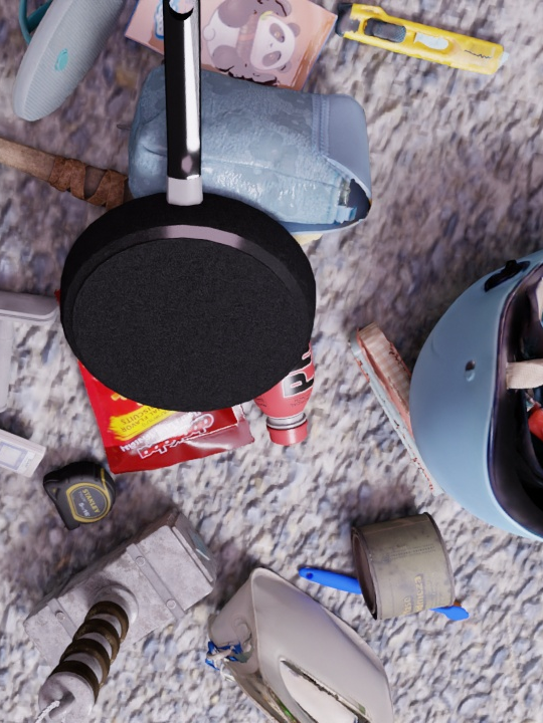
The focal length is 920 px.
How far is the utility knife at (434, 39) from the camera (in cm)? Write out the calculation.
Edge pixels: (348, 18), (503, 63)
True size across the view: about 13.3 cm
Apparent size = sqrt((503 - 348)^2 + (63 - 18)^2) = 161 px
Depth = focal length * true size / apparent size = 920 * 13.3 / 161 = 76.0 cm
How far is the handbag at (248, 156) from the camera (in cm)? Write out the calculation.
Edge pixels: (128, 136), (370, 177)
True size across the view: about 19.2 cm
Apparent size = sqrt((370 - 128)^2 + (177 - 136)^2) = 245 px
Depth = focal length * true size / apparent size = 920 * 19.2 / 245 = 72.1 cm
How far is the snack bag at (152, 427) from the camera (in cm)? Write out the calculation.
Edge pixels: (86, 392), (254, 439)
True size across the view: about 15.7 cm
Apparent size = sqrt((254 - 86)^2 + (439 - 392)^2) = 174 px
Depth = focal length * true size / apparent size = 920 * 15.7 / 174 = 83.0 cm
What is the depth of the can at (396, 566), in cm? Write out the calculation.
Edge pixels: (392, 519), (412, 614)
True size across the view: about 9.2 cm
Apparent size = sqrt((412 - 392)^2 + (614 - 519)^2) = 97 px
Depth = focal length * true size / apparent size = 920 * 9.2 / 97 = 87.3 cm
